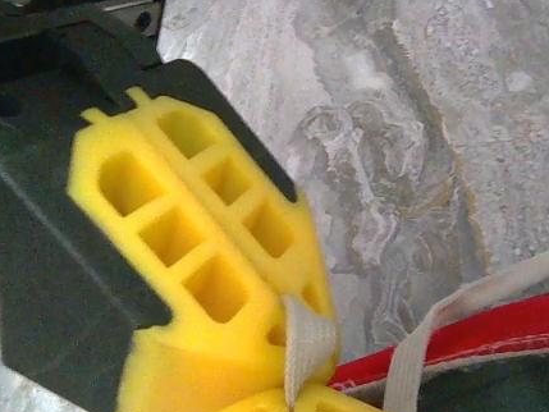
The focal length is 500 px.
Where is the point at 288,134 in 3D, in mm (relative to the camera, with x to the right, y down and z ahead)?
(8, -40, 283)

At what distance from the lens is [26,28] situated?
92mm

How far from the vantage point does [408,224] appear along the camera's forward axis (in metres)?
0.216

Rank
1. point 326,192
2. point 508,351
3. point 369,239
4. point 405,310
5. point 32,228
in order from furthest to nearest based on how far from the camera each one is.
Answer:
point 326,192, point 369,239, point 405,310, point 508,351, point 32,228

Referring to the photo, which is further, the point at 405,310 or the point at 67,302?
the point at 405,310

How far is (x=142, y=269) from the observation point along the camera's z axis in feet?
0.255

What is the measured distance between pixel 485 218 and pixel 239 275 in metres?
0.143

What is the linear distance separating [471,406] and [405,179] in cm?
12.5

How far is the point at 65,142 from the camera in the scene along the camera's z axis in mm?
81

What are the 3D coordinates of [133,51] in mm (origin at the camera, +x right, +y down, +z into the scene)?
(-28, -31, 101)

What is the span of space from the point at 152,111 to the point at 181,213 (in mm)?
21

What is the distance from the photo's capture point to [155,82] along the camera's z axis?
100 millimetres

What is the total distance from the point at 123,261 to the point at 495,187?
169mm

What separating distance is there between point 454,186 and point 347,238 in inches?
2.07

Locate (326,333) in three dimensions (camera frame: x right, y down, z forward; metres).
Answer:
(0.010, 0.024, 0.091)

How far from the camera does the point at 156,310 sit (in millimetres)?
76

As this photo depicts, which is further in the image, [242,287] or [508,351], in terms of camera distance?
[508,351]

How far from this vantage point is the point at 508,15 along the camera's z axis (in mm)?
236

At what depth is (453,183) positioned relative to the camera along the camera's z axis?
0.698ft

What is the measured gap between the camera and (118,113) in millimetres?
91

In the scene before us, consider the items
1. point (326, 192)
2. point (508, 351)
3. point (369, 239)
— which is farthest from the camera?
point (326, 192)

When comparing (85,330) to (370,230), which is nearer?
(85,330)
